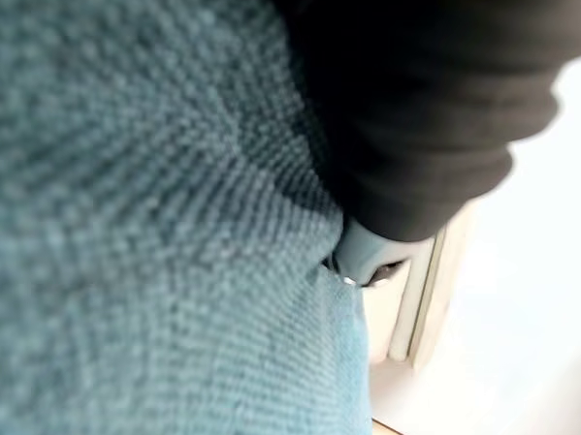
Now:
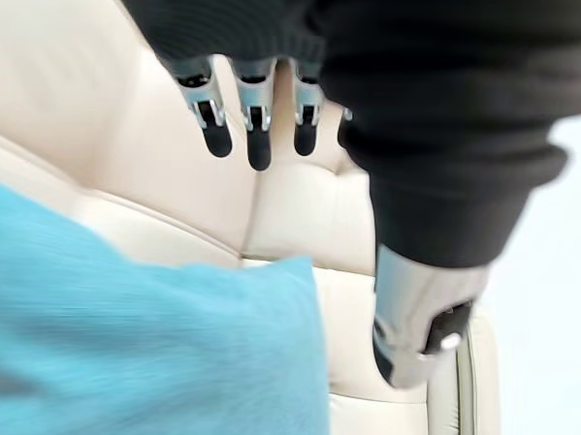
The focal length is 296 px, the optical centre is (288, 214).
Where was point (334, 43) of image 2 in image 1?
on the gripper
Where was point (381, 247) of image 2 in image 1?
on the gripper
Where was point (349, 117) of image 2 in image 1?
on the gripper
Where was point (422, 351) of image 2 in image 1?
on the gripper
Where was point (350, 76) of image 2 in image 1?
on the gripper
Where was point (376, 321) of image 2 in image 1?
on the gripper
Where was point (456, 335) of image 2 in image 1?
on the gripper
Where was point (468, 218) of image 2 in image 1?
on the gripper
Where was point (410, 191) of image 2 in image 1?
on the gripper
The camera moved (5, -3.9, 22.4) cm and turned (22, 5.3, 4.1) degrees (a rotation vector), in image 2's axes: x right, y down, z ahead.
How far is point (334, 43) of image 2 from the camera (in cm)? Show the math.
Same point in image 1: it moves with the camera, so can't triangulate
Depth ≈ 6.0 cm
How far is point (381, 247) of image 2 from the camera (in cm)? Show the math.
Same point in image 1: it moves with the camera, so can't triangulate
Depth ≈ 7.8 cm
